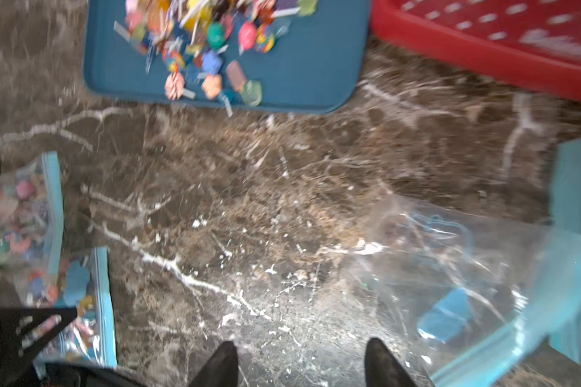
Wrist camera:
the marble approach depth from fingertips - 204 millimetres
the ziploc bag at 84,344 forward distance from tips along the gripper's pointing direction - 165 millimetres
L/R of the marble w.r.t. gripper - Left
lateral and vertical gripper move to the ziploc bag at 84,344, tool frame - 309 millimetres to the left, 219 millimetres down
